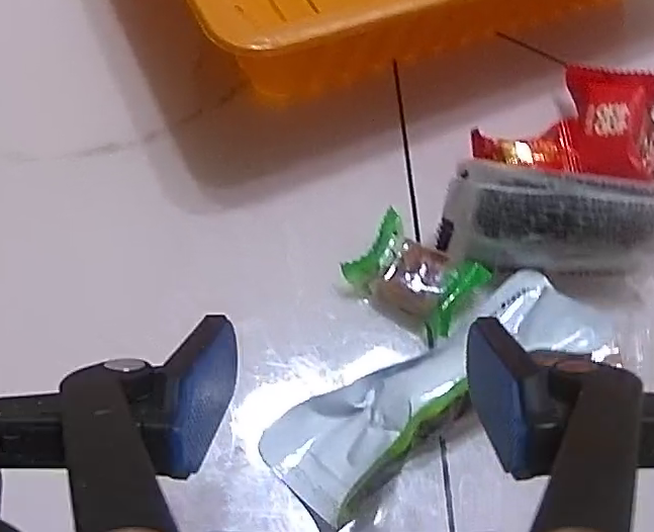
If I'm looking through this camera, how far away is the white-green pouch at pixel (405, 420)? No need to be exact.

I'd say 23cm.

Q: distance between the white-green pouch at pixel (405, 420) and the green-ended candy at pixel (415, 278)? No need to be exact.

roughly 5cm

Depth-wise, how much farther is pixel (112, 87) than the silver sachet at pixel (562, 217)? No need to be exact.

by 5cm

